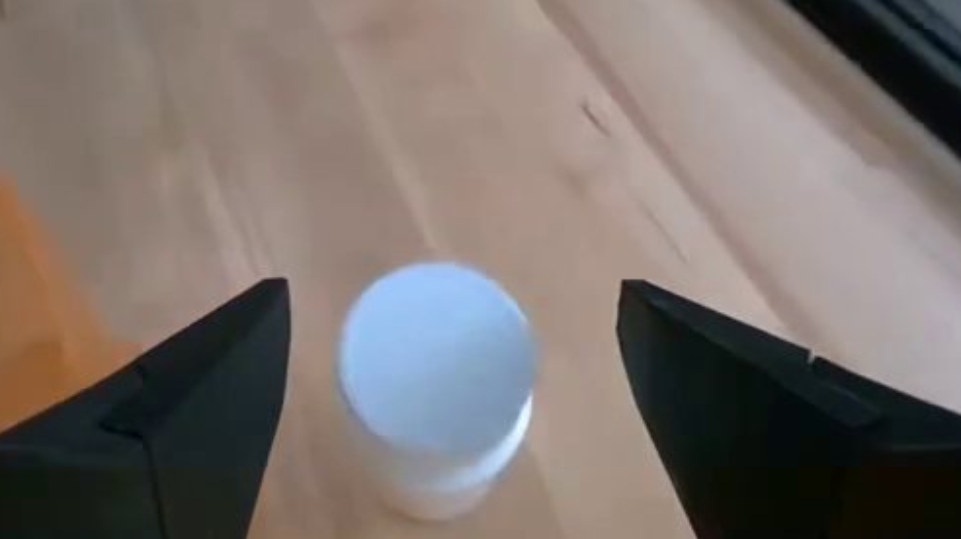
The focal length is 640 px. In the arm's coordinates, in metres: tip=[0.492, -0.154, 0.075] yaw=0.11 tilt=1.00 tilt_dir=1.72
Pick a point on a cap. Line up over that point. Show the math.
Cap: at (432, 354)
Spot straight below the gripper: (466, 318)
Offset right in the picture ~ -0.006 m
Offset up in the picture ~ -0.006 m
Picture right, in the arm's axes = (cos(yaw), sin(yaw)) = (cos(0.11), sin(0.11)) = (0.994, 0.110)
Picture up, in the arm's axes = (-sin(yaw), cos(yaw)) = (-0.110, 0.994)
Move = offset right * picture right + offset up * picture up = -0.006 * (0.994, 0.110) + (-0.006) * (-0.110, 0.994) = (-0.005, -0.007) m
New position = tip + move = (0.492, -0.154) + (-0.005, -0.007) = (0.487, -0.161) m
Length of the move = sqrt((-0.005)**2 + (-0.007)**2) = 0.009 m
Lined up before the move (within 0.02 m)? 0.009 < 0.02, so yes
